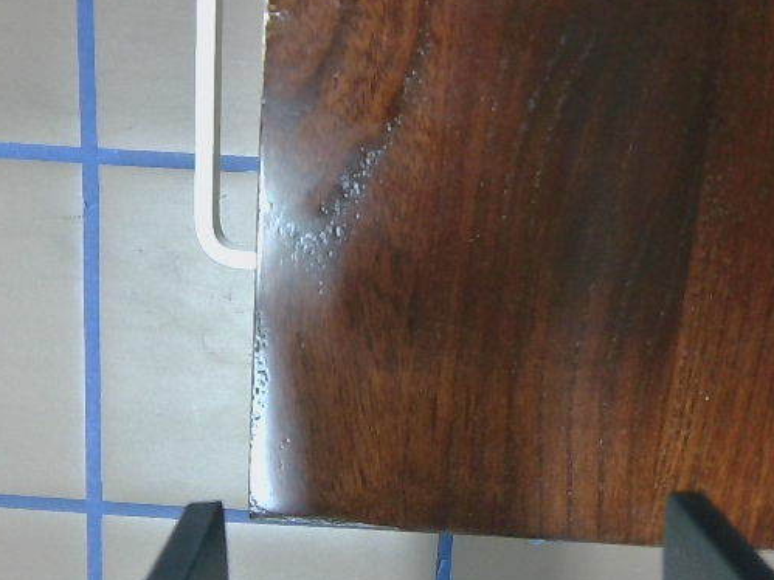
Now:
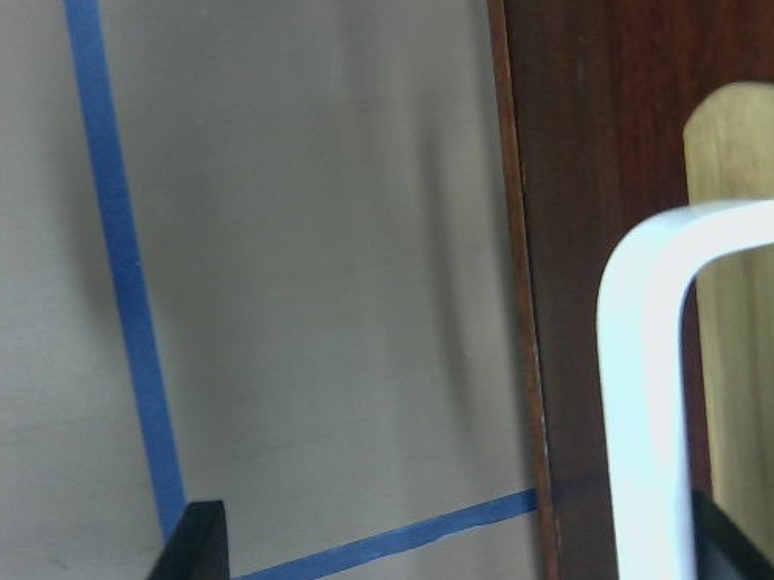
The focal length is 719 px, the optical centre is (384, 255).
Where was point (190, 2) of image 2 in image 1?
out of view
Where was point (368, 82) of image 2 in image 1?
out of view
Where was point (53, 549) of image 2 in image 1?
[24, 97]
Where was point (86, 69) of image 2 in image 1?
out of view
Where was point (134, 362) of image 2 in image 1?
[81, 1]
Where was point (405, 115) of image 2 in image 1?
out of view
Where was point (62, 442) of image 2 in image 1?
[37, 37]
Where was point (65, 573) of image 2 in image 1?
[28, 112]
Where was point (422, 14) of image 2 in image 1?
out of view
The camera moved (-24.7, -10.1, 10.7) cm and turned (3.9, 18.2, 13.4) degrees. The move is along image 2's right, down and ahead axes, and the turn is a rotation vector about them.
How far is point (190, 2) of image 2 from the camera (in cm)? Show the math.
Same point in image 1: out of view, so can't triangulate
Depth by eye ~ 24.3 cm
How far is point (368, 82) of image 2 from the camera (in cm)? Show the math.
Same point in image 1: out of view, so can't triangulate
Depth by eye ~ 26.7 cm
